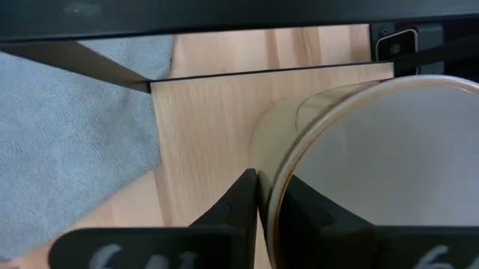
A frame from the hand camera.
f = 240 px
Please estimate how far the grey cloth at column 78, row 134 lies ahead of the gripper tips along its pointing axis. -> Close to 94 millimetres.
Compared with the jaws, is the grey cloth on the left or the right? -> Left for the grey cloth.
